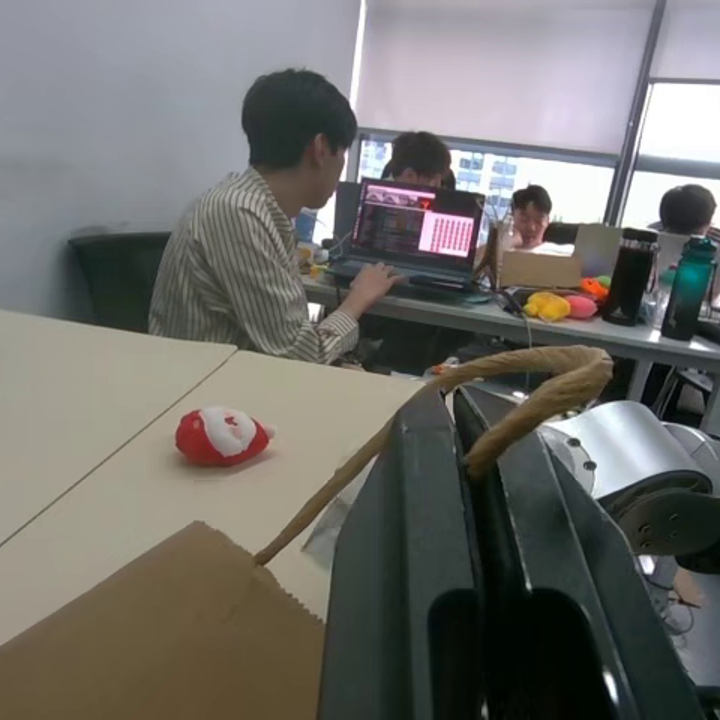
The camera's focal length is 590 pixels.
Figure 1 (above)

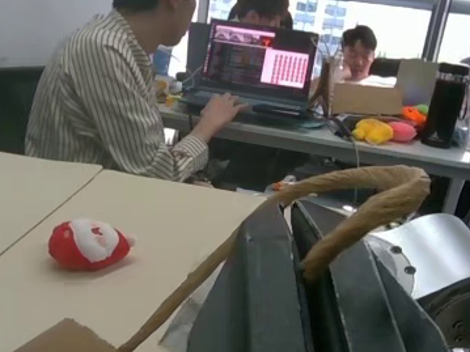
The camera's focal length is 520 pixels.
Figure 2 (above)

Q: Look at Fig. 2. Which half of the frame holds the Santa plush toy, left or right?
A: left
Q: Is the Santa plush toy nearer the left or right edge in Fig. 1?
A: left
